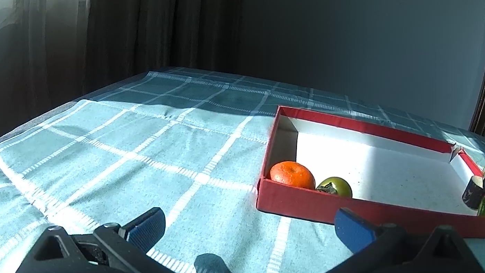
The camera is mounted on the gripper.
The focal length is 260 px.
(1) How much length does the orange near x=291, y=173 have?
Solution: 38 mm
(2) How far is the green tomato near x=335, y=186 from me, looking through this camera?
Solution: 208 mm
